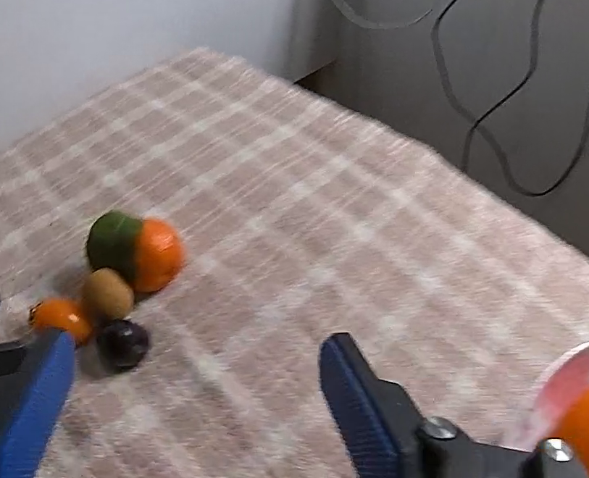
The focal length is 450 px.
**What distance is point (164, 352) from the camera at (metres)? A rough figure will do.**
Approximately 0.20 m.

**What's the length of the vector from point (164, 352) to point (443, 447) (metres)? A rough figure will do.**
Approximately 0.16 m.

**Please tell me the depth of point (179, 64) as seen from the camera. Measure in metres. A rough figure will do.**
Approximately 0.38 m.

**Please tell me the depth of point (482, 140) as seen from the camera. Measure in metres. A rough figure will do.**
Approximately 0.54 m.

